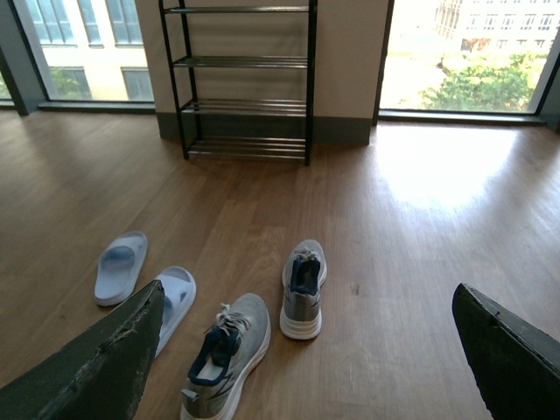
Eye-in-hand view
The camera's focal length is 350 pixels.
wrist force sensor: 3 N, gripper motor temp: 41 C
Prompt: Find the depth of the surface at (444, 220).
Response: About 3.4ft.

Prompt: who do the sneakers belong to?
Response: Can't tell from the photo.

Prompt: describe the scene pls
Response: Two grey sneakers and two pale blue slides lie scattered on a brown floor. Behind them, an empty black metal rack stands against the wall between large windows. Dark gripper jaws show at the left and right edges.

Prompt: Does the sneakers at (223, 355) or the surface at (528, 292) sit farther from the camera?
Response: The surface at (528, 292).

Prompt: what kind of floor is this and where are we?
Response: It's a brown wood-look floor in an indoor room with big windows.

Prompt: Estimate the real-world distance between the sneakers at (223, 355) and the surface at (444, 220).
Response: About 2.6ft.

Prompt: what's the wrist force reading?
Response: 3 N

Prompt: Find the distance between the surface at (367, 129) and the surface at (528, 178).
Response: About 2.1ft.

